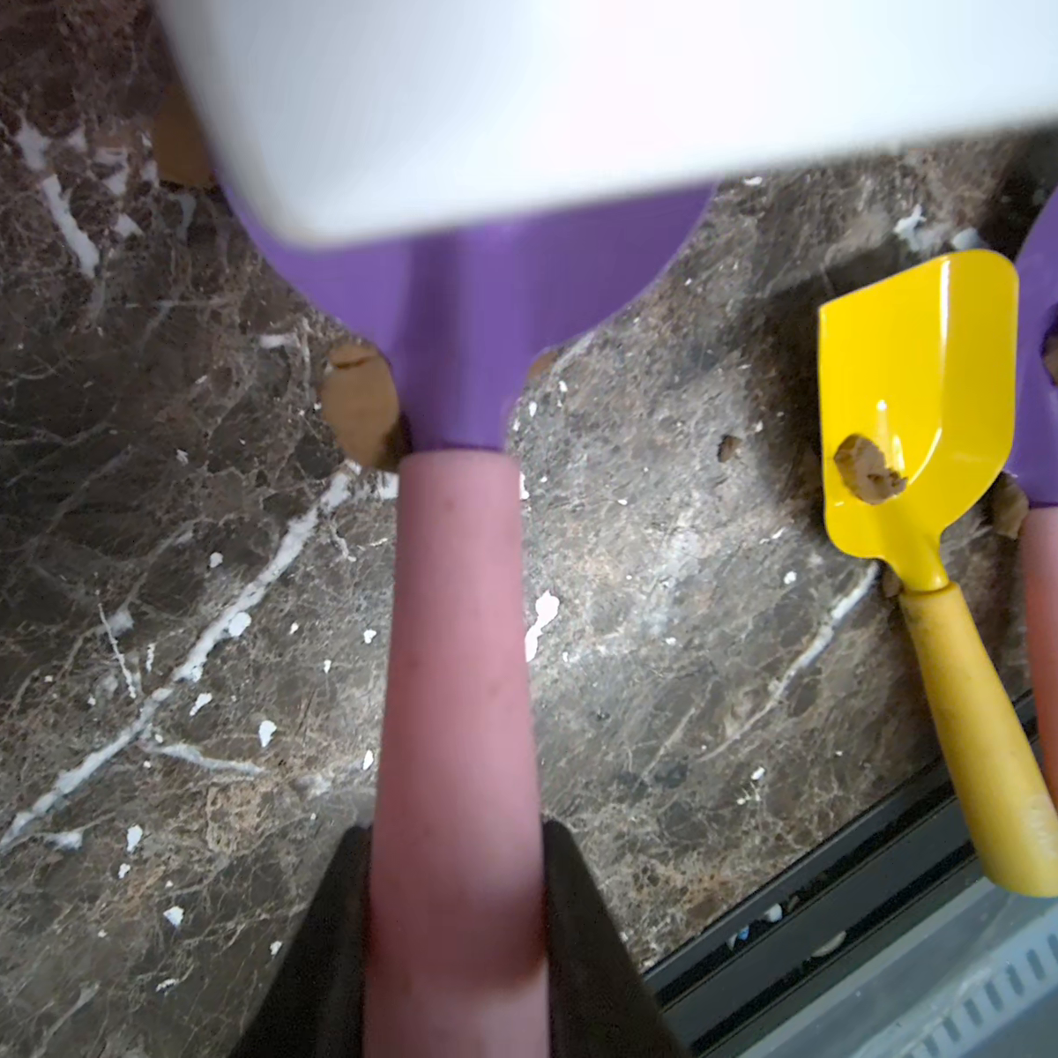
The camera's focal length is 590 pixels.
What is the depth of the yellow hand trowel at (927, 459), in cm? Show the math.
Physical size: about 17.7 cm
Endpoints: (908, 270), (964, 812)
Apparent size = sqrt((964 - 908)^2 + (812 - 270)^2) = 545 px
Depth = focal length * physical size / apparent size = 590 * 17.7 / 545 = 19.2 cm
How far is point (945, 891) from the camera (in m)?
0.24
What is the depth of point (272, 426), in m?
0.18
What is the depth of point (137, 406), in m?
0.17
